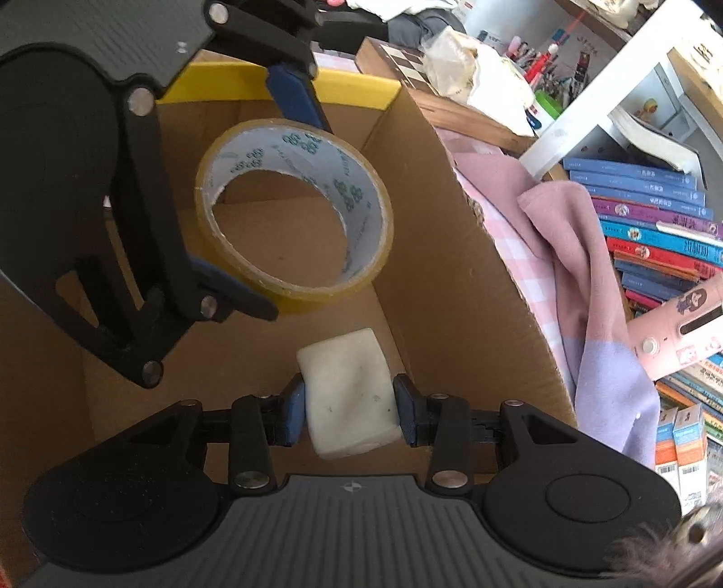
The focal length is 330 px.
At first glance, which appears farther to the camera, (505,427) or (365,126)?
(365,126)

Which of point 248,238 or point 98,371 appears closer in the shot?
point 98,371

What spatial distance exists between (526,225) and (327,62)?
339 mm

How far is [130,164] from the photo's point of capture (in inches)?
2.38

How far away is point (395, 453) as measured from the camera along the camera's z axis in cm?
19.8

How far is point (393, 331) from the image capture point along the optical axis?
0.222 m

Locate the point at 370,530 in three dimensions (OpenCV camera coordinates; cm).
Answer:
(0.3, 3.5, 4.2)

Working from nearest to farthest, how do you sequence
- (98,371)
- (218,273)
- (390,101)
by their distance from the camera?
(218,273) → (98,371) → (390,101)

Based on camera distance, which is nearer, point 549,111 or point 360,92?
point 360,92

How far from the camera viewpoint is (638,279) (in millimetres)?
340

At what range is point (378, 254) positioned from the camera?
14.2 cm

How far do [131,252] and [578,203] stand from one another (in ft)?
1.344

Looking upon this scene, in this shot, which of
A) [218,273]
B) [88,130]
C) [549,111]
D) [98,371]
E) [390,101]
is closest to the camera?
[88,130]

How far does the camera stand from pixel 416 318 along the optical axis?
197 mm

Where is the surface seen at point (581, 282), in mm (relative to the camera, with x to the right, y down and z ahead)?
(247, -19, 299)

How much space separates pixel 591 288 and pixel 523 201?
4.57 inches

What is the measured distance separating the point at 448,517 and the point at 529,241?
0.377 m

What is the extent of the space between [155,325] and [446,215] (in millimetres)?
141

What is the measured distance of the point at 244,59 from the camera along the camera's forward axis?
0.097m

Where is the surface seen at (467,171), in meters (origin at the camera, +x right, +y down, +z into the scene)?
(0.134, -0.147, 0.348)

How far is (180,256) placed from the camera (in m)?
0.080

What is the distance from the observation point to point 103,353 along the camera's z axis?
6.2 cm

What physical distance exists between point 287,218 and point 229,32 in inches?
6.80
